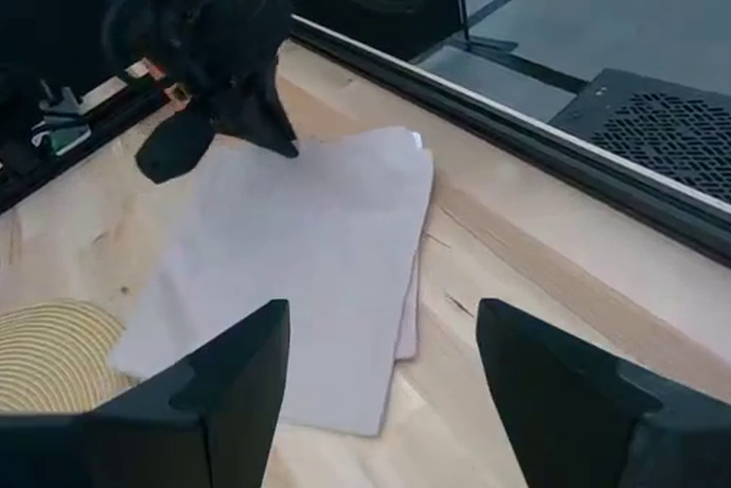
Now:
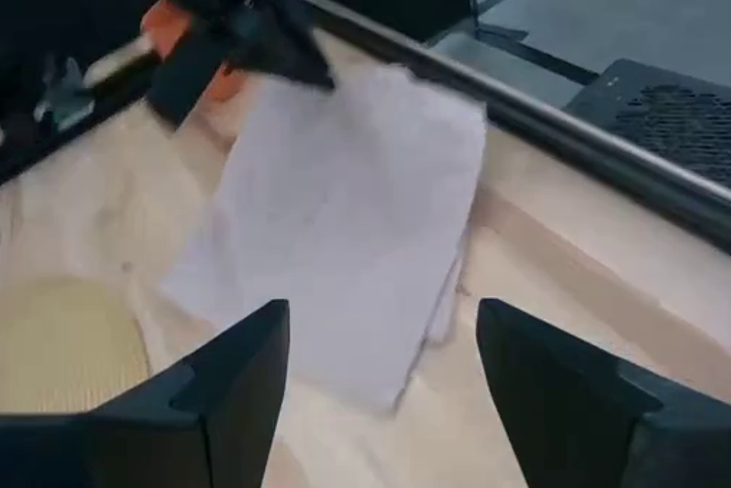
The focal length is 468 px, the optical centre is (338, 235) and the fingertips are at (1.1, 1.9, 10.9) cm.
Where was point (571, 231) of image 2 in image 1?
[556, 239]
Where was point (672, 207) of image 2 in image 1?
[655, 214]
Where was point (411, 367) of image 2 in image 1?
[393, 384]
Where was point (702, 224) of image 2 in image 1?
[686, 231]
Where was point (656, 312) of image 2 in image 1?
[644, 317]
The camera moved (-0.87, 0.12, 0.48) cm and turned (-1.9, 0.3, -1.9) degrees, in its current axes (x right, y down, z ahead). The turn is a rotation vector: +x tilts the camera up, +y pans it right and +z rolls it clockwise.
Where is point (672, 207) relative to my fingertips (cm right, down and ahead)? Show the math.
Same point in image 1: (655, 214)
Lens distortion: small
With the camera's turn undone = (655, 214) rotated by (1.9, -0.3, 1.9) degrees = (653, 209)
Parallax in x = 653 − 672 = -19 px
Pixels from centre = 653 − 338 = 315 px
Depth = (focal length × move right − pixels from centre × move ahead) / parallax = (468 × (-0.87) − 315 × 0.48) / (-19) = (-407.16 − 151.2) / (-19) = -558.36 / (-19) = 29.4 cm
Right of the camera ≈ 21.2 cm
Down from the camera ≈ -1.8 cm
Offset = (right, down, depth) − fingertips = (21.2, -1.8, 29.4) − (1.1, 1.9, 10.9) = (20.1, -3.7, 18.5) cm
Between the fingers? no
